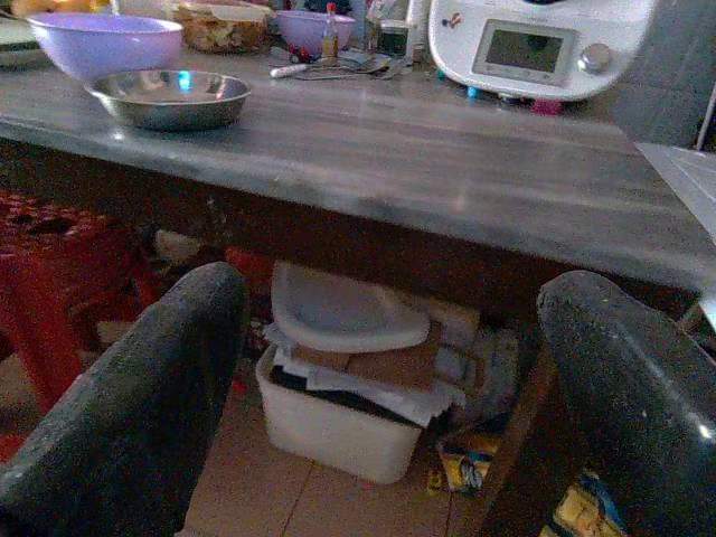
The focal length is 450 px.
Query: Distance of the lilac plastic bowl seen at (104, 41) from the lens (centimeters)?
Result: ~42.3 cm
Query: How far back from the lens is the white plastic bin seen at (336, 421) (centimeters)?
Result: ~82.1 cm
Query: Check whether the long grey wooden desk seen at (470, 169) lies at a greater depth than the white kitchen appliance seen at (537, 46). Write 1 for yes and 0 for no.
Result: 0
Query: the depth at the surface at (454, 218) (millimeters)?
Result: ~314 mm
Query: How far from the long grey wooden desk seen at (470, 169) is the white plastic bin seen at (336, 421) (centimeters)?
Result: ~58.0 cm
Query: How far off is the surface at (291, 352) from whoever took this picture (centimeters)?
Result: ~83.8 cm
